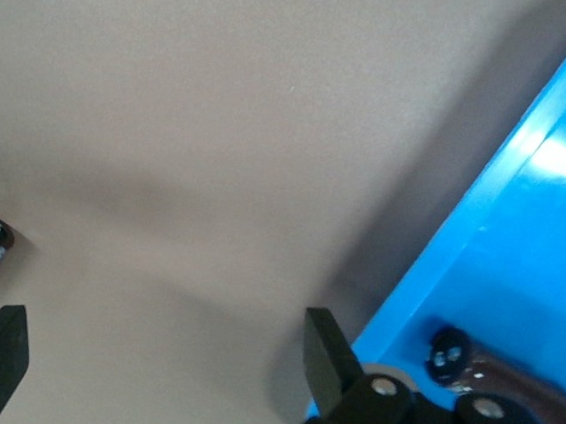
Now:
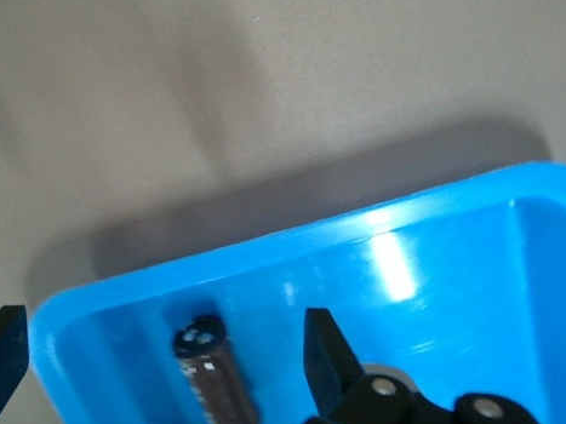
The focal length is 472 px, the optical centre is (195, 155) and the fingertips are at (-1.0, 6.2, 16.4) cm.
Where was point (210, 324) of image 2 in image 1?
[447, 337]
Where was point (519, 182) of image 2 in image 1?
out of view
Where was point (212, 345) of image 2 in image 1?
[466, 356]
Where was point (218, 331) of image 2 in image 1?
[460, 339]
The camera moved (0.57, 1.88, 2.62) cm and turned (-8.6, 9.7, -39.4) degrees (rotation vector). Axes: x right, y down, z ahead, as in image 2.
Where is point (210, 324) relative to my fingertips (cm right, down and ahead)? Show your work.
Same point in image 1: (447, 337)
Lens distortion: small, but the point shifts too little to triangulate reliably
Depth by eye ≈ 23.9 cm
Right of the camera = (x - centre x) × depth / focal length = (210 - 195) × 23.9 / 472 = 0.8 cm
Down from the camera = (y - centre y) × depth / focal length = (324 - 155) × 23.9 / 472 = 8.6 cm
From the fingertips = (right, down, depth) - fingertips = (0.8, 8.6, 23.9) - (-1.0, 6.2, 16.4) = (1.8, 2.4, 7.5) cm
Is that point where the fingertips would close? no
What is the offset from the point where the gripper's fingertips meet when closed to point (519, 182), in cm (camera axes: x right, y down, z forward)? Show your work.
Same point in image 1: out of view, so can't triangulate
Depth by eye ≈ 18.2 cm
Right of the camera ≈ 12.7 cm
Down from the camera ≈ 1.1 cm
From the fingertips = (right, down, depth) - fingertips = (12.7, 1.1, 18.2) - (-1.0, 6.2, 16.4) = (13.7, -5.1, 1.8) cm
Is that point where the fingertips would close? no
